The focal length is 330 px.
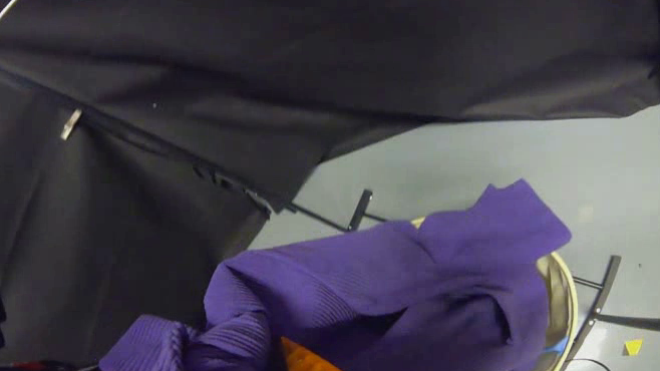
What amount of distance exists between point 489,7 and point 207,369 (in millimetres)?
781

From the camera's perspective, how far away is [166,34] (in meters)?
0.651

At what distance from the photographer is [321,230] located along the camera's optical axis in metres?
1.159

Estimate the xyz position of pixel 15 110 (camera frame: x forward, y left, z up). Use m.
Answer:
(0.587, 0.909, 0.281)

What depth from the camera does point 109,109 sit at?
0.761 meters

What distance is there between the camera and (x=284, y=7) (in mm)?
594

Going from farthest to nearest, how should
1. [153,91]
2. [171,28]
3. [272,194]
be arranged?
[272,194] → [153,91] → [171,28]

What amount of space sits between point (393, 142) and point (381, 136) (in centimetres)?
5.0

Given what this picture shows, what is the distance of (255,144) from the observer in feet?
3.431

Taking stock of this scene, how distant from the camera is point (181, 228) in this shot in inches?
45.04

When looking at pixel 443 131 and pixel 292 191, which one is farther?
pixel 292 191

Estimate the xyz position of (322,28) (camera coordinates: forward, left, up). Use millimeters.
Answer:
(658, -2, 405)

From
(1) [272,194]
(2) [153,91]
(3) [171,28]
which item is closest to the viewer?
(3) [171,28]

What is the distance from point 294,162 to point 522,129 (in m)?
0.790

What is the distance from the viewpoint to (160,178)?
1.004 metres

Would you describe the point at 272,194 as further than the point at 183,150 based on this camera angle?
Yes

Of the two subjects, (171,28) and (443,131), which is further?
(443,131)

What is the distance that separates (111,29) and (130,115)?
0.314m

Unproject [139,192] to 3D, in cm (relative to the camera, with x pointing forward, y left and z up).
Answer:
(97.7, 65.5, -2.1)

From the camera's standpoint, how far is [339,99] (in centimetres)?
90.7

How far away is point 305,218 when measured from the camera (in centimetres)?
122.8

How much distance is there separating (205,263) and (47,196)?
0.749 metres

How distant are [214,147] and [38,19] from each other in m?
0.746
